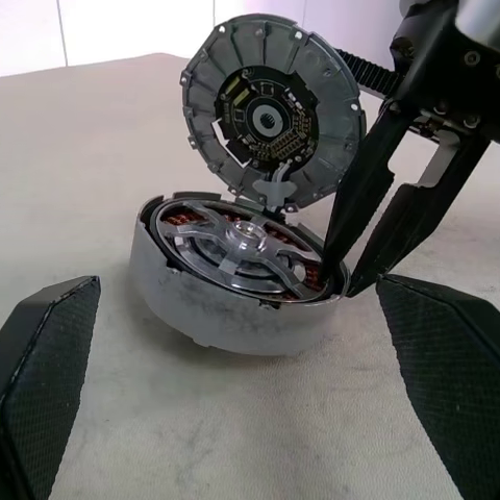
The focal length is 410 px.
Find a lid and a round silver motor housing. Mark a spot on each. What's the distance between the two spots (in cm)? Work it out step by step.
Lid: pixel (274, 115), depth ≈ 15.8 cm
Round silver motor housing: pixel (221, 318), depth ≈ 13.7 cm
Offset in the image plane ≈ 7.9 cm
Depth offset = 15.8 - 13.7 = 2.1 cm
Distance = sqrt(offset in the image plane^2 + depth offset^2) = sqrt(7.9^2 + 2.1^2) = 8.2 cm
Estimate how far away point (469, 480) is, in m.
0.068
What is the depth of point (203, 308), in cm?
13.8
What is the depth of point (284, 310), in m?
0.134
